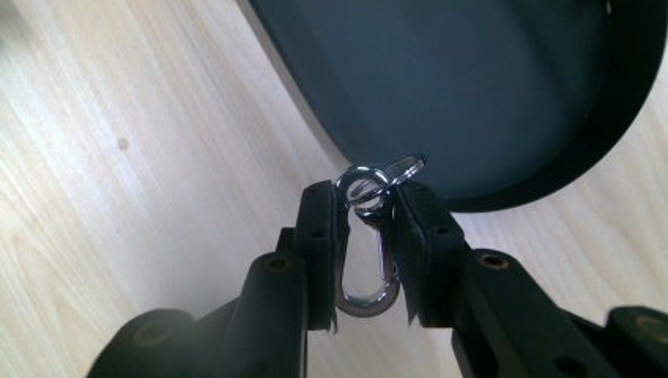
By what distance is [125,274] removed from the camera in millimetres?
191

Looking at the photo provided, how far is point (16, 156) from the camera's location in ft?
0.600

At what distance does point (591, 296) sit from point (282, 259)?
199mm

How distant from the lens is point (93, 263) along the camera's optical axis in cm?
19.0

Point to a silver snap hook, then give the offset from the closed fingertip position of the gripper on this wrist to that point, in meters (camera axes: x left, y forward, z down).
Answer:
[371, 273], offset (-0.012, 0.077, 0.038)

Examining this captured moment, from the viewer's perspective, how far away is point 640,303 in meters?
0.188

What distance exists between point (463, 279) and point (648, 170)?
176mm

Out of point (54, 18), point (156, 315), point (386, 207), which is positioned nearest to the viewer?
point (156, 315)

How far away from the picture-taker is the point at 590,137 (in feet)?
0.536

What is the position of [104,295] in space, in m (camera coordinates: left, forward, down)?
(0.129, 0.192, 0.060)

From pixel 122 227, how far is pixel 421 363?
185 millimetres

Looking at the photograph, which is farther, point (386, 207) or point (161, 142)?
point (161, 142)

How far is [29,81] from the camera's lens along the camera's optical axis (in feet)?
0.584

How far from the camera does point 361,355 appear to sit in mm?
196

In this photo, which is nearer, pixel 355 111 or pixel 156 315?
pixel 156 315

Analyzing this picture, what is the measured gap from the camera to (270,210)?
0.185 m

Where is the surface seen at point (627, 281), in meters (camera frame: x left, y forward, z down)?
(-0.162, 0.187, 0.050)

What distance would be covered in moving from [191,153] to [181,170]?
11 millimetres
